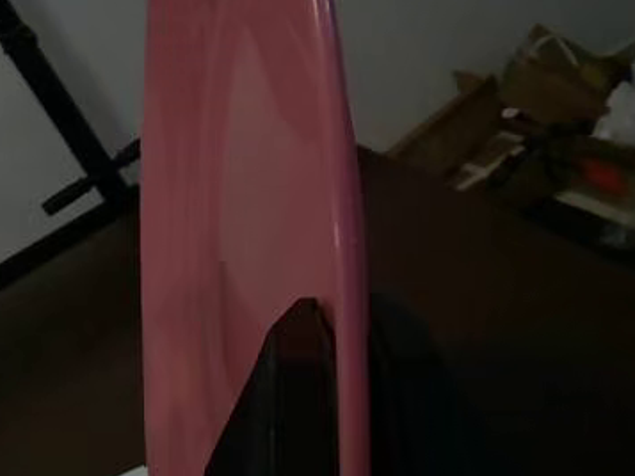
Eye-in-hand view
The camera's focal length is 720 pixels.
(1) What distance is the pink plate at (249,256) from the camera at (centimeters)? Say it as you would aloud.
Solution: Sixteen centimetres.
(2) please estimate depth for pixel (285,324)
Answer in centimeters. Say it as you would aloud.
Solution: Nine centimetres.
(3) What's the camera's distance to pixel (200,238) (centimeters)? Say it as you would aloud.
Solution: Nineteen centimetres.
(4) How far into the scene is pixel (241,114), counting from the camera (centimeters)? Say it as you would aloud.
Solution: Sixteen centimetres.
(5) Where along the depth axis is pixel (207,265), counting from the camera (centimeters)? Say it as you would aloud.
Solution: Nineteen centimetres.
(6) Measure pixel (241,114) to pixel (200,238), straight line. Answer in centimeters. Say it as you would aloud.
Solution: Four centimetres.
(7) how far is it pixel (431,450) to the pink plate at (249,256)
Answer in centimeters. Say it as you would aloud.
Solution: Nine centimetres.
